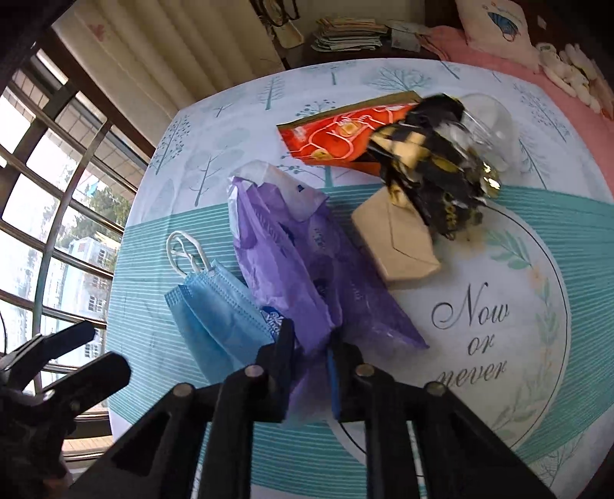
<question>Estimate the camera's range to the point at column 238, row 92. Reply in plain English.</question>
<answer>The point at column 238, row 92 lies at roughly 26.6 cm from the camera.</answer>
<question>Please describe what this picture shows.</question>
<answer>A dark robotic gripper reaches toward a crumpled purple plastic bag on a table covered with a patterned cloth, alongside a blue face mask, several wrappers and a small brown paper item, near a barred window.</answer>
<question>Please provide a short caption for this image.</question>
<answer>Gripper over assorted litter on a table</answer>
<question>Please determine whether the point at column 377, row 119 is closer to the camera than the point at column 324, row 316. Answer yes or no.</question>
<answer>No</answer>
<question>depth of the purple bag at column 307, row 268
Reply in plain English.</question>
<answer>In camera coordinates, the purple bag at column 307, row 268 has a depth of 11.2 cm.</answer>
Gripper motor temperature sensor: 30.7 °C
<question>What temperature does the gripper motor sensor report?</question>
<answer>30.7 °C</answer>
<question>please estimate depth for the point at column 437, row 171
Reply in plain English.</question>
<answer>The point at column 437, row 171 is at a depth of 8.5 cm.</answer>
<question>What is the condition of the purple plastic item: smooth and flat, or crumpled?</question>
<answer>The purple plastic item is crumpled.</answer>
